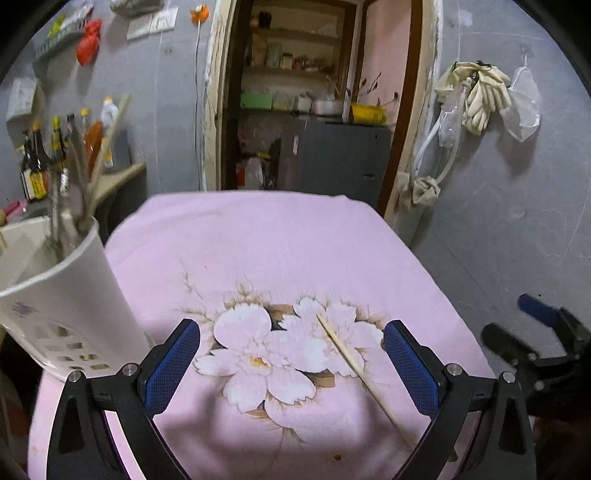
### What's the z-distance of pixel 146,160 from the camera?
58.1 centimeters.

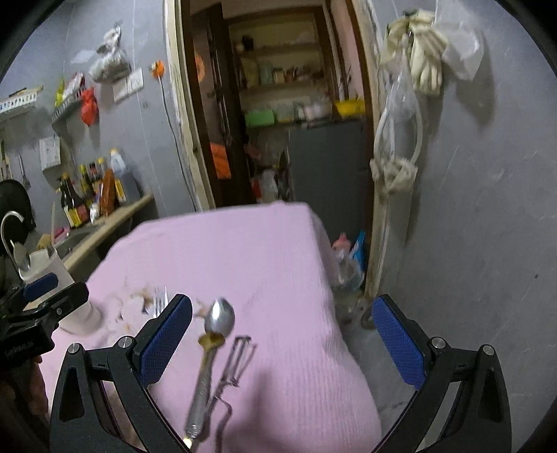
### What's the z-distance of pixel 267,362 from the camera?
17.9 centimeters.

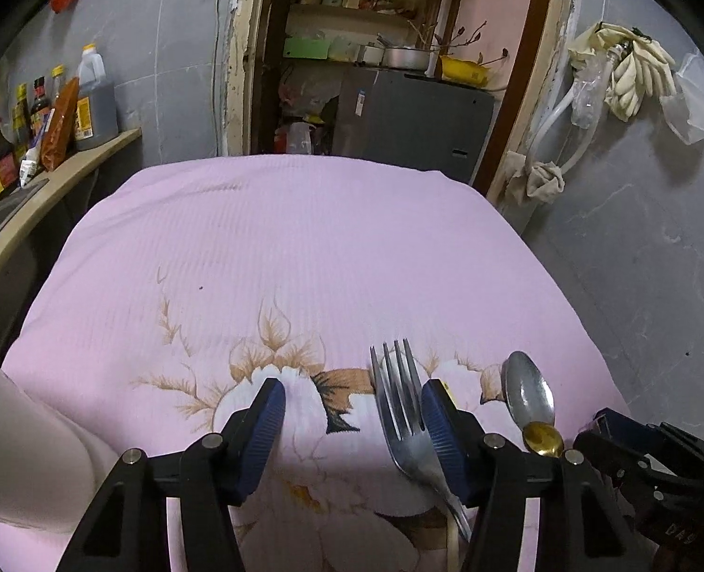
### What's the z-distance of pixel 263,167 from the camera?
26.9 centimeters.

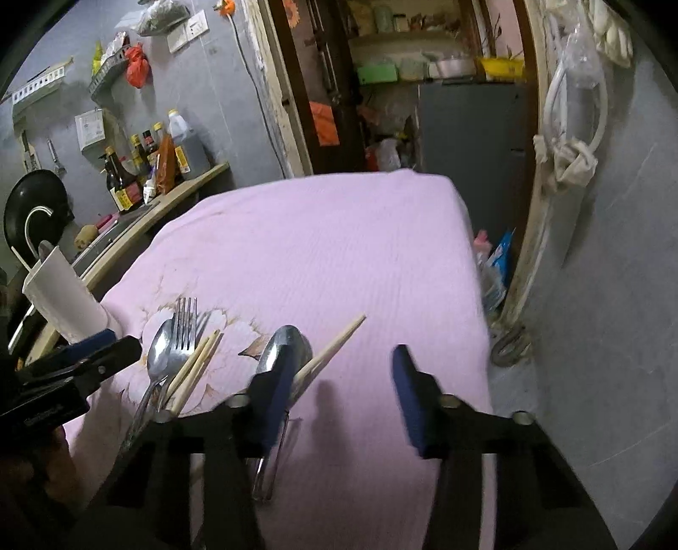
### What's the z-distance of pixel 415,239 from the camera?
22.9 centimeters.

